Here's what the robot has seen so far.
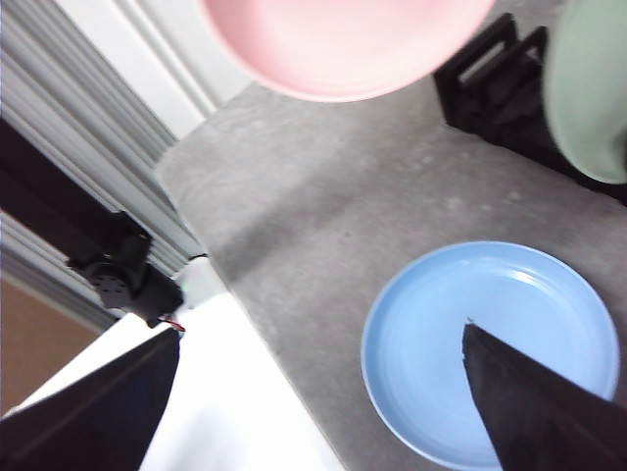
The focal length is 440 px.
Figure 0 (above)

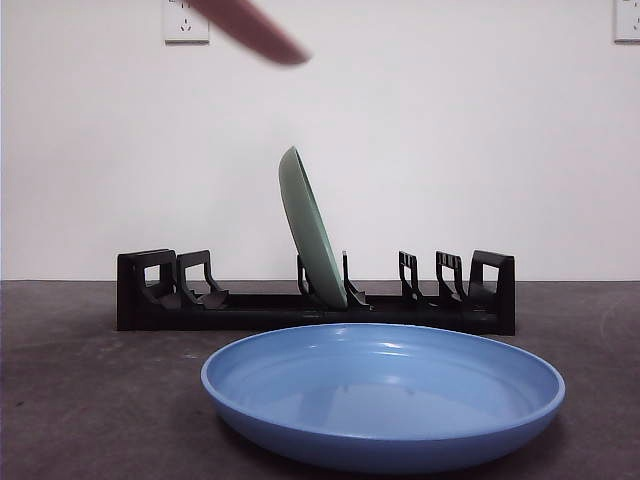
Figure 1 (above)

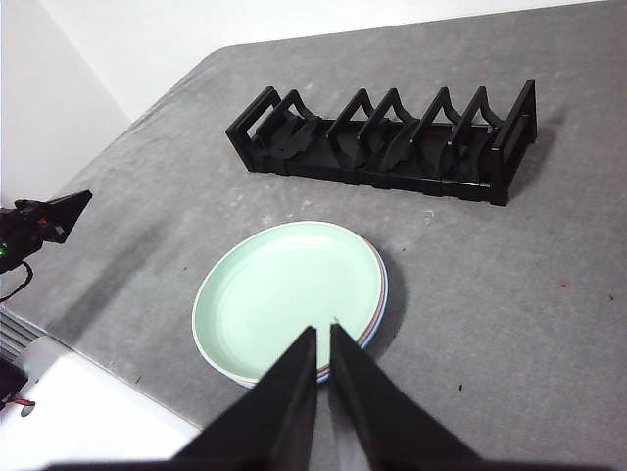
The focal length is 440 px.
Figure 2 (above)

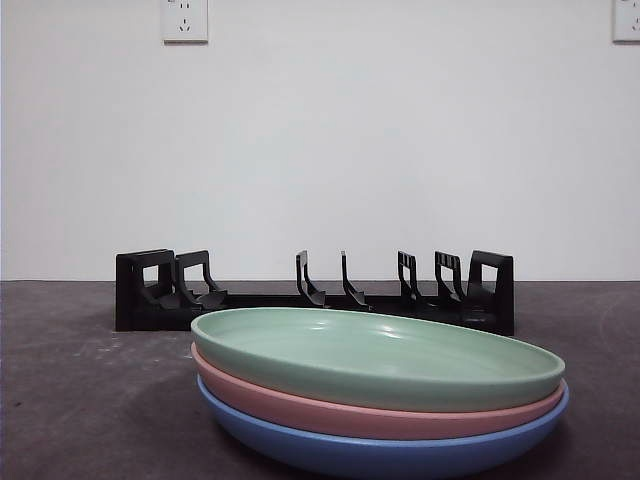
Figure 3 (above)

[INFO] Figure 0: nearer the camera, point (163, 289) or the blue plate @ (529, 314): the blue plate @ (529, 314)
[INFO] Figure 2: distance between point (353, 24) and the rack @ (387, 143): 469 mm
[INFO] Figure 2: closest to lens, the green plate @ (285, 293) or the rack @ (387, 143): the green plate
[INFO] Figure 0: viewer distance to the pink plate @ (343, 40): 332 mm
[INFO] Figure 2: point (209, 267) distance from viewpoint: 586 mm
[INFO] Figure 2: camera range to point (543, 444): 321 mm
